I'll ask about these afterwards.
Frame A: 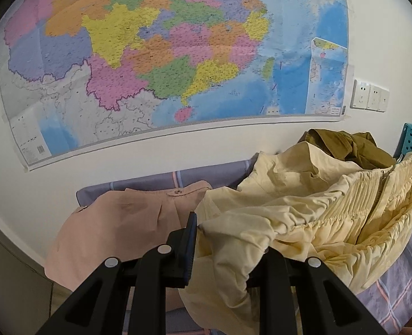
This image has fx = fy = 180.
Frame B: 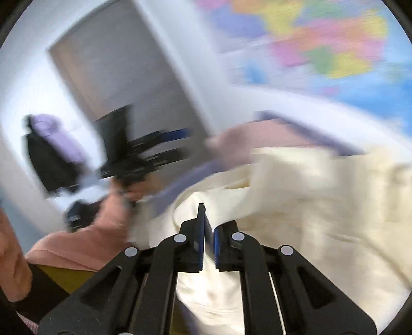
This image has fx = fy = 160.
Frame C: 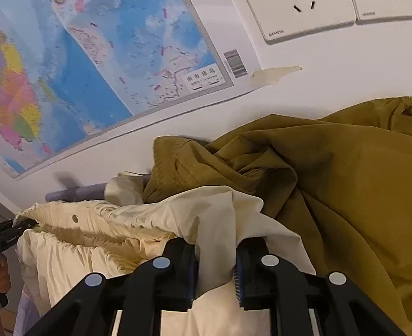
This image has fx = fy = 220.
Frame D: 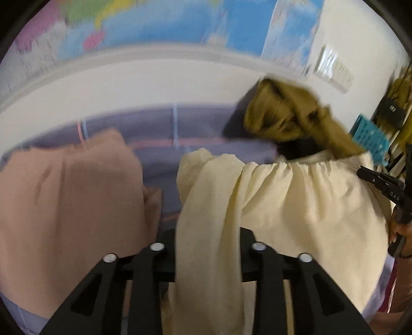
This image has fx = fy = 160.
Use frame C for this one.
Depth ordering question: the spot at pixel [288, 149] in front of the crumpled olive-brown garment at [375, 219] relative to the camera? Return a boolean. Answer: False
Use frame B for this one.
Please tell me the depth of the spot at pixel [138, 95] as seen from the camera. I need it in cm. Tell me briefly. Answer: It's about 109.7cm away.
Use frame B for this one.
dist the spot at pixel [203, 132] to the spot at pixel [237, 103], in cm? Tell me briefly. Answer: Roughly 86.1cm in a straight line.
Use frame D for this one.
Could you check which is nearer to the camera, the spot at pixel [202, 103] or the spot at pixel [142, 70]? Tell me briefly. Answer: The spot at pixel [142, 70], I think.
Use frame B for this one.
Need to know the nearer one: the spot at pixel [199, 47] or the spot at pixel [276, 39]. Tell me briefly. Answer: Should be the spot at pixel [276, 39].
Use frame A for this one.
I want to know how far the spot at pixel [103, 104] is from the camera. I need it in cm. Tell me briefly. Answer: The spot at pixel [103, 104] sits about 28.7cm away.
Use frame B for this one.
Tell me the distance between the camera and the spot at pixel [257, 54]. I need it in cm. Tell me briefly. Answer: Around 34.5cm.
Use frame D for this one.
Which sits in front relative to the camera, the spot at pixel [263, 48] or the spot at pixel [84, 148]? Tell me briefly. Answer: I'd say the spot at pixel [84, 148].
